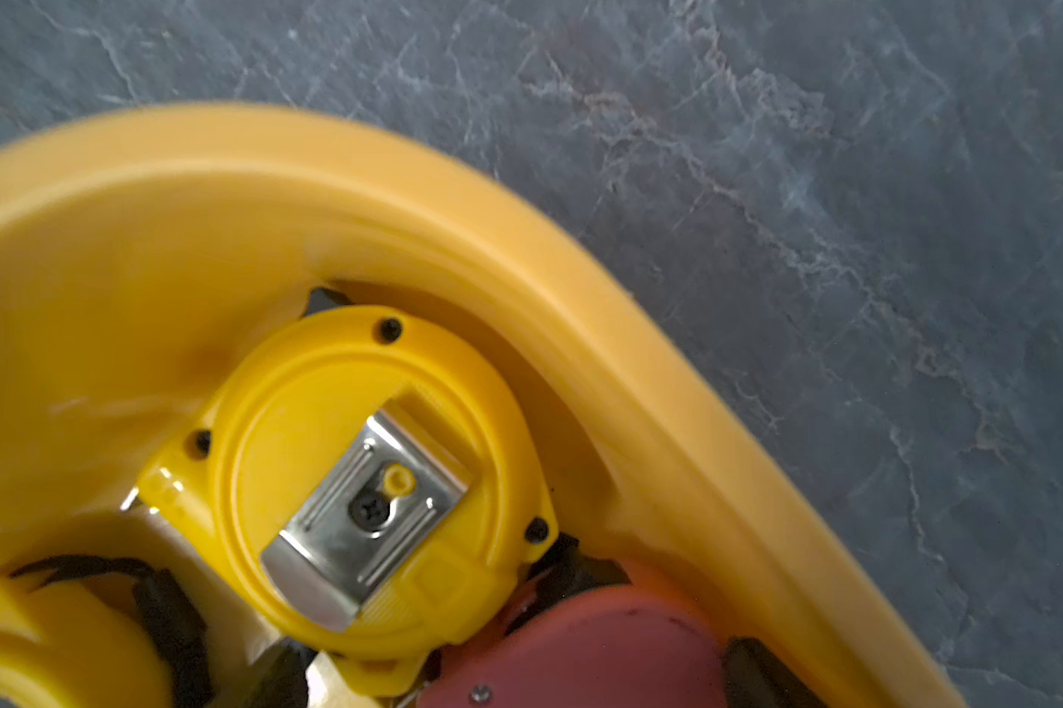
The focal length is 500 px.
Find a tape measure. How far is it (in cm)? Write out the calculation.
Location: (348, 482)
Edges: (239, 365), (502, 604)
Size in pixels = √((502 − 239)² + (604 − 365)²) = 355 px
Real size ≈ 5.7 cm
Distance from the camera = focal length × real size / size in pixels = 500 × 5.7 / 355 = 8.0 cm
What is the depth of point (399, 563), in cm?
8.3
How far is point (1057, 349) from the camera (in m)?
0.118
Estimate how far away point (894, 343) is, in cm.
11.7
